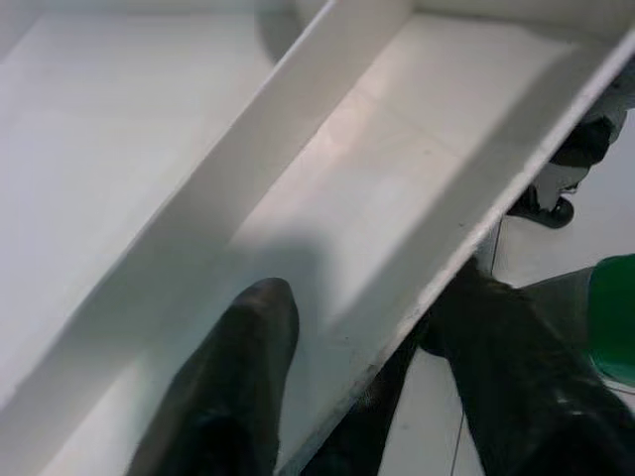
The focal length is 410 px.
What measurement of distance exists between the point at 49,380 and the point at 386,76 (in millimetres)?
128

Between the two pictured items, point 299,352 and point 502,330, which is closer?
point 502,330

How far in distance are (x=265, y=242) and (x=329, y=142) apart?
0.037m

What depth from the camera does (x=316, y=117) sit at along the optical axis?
127 mm

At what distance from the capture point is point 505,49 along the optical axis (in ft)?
0.388

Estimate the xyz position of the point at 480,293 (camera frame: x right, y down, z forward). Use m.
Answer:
(0.033, 0.011, 0.085)

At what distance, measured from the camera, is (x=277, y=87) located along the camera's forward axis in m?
0.109

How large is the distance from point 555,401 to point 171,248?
92 millimetres

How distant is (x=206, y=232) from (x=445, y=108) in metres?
0.079

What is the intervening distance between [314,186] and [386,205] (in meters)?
0.023

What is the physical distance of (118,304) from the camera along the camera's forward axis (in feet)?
0.343

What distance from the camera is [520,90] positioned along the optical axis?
111 millimetres

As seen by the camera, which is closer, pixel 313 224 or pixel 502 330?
pixel 502 330

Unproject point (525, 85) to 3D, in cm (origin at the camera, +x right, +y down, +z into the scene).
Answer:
(5.6, -4.2, 11.1)

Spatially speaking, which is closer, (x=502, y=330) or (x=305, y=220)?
(x=502, y=330)

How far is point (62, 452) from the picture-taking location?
0.391ft

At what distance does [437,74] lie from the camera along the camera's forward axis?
0.404ft

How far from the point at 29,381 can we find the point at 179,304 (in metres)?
0.039

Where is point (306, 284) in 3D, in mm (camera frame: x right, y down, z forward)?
(-5, 13, 114)

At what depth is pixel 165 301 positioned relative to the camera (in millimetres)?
117

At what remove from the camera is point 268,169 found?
0.123m
